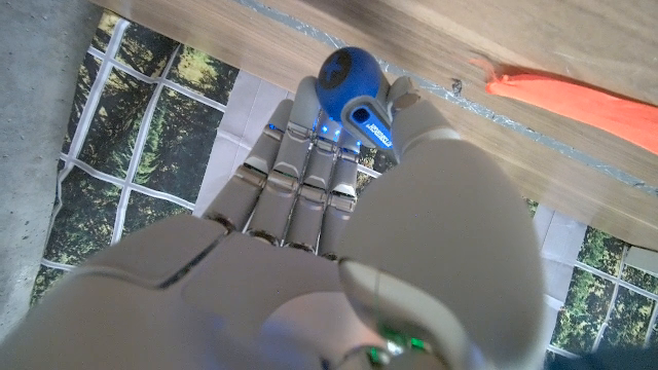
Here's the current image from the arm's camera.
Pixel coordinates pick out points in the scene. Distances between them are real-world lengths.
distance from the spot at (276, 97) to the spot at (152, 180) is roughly 29.4 centimeters
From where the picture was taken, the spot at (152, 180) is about 46.1 centimeters away.
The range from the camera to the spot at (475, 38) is 14.9 centimeters.
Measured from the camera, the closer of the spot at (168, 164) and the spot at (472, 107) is the spot at (472, 107).
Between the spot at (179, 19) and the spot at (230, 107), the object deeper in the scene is the spot at (230, 107).
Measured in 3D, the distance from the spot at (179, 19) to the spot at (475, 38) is 38.4 centimeters.
